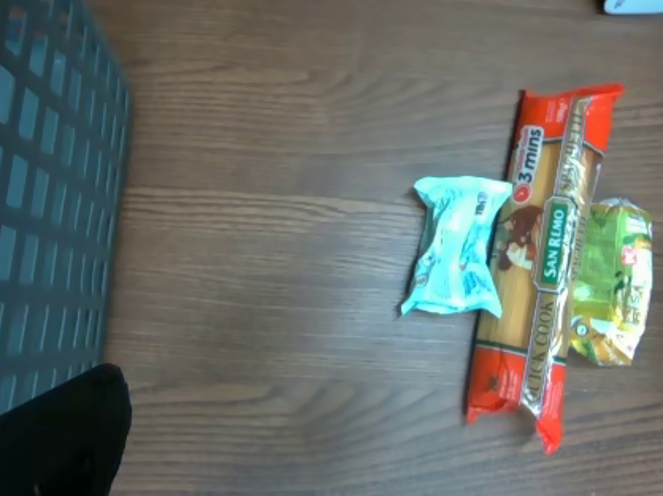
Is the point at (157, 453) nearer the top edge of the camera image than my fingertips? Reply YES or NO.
NO
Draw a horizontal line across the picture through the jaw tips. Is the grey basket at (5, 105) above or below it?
Above
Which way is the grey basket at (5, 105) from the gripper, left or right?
Left
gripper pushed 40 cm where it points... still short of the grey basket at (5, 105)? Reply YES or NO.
NO
